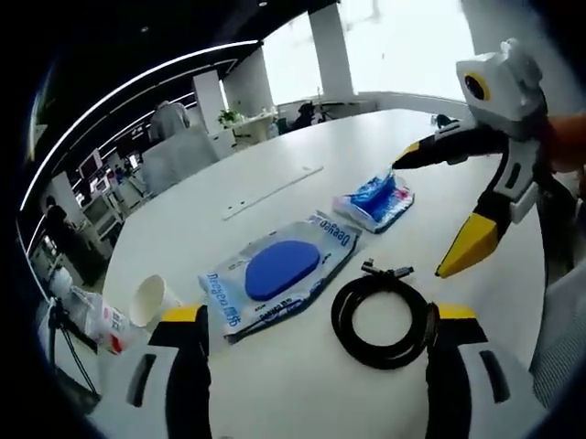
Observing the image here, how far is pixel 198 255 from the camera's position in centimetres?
31.4

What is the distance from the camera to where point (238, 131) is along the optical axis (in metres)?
4.633

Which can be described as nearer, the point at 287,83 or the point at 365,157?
the point at 365,157

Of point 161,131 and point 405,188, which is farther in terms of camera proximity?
point 161,131

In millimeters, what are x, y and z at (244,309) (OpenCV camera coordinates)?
(-81, 101, 207)

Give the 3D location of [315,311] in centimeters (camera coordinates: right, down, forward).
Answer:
(0.4, 9.7, 20.3)

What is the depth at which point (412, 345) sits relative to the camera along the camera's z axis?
5.65 inches

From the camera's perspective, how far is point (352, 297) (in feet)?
0.650

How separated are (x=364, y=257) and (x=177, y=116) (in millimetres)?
2722

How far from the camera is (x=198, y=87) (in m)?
3.705

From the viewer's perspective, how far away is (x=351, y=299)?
0.196 metres

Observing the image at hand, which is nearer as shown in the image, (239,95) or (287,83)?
(287,83)

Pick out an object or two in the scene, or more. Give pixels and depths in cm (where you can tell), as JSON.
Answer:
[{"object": "plastic bottle", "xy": [96, 320]}, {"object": "coiled black cable", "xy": [380, 320]}, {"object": "paper cup", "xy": [151, 300]}, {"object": "big flat wipes pack", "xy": [279, 273], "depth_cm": 24.0}, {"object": "table", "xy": [302, 384], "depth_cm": 13.9}]

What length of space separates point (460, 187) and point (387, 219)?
0.772 feet

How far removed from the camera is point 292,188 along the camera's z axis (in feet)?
1.450

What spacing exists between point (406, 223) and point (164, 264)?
46.5 centimetres

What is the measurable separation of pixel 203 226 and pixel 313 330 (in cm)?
33.9

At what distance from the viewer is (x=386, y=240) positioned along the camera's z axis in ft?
0.879
